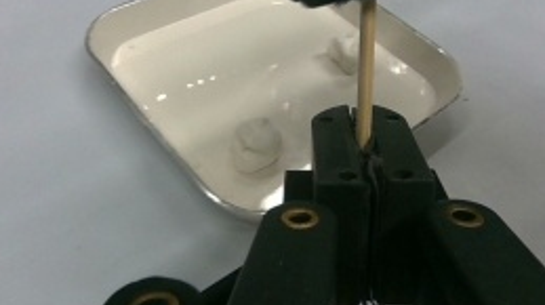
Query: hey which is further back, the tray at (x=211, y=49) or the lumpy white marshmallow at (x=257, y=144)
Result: Between the lumpy white marshmallow at (x=257, y=144) and the tray at (x=211, y=49), the one that lies farther from the camera is the tray.
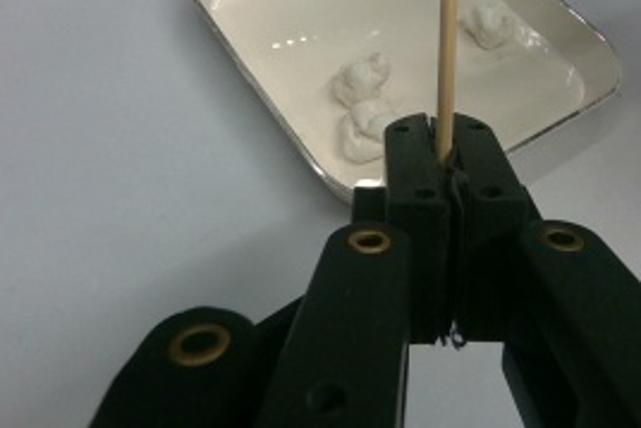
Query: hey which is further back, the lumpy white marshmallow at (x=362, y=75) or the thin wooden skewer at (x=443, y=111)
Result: Between the thin wooden skewer at (x=443, y=111) and the lumpy white marshmallow at (x=362, y=75), the one that lies farther from the camera is the lumpy white marshmallow.
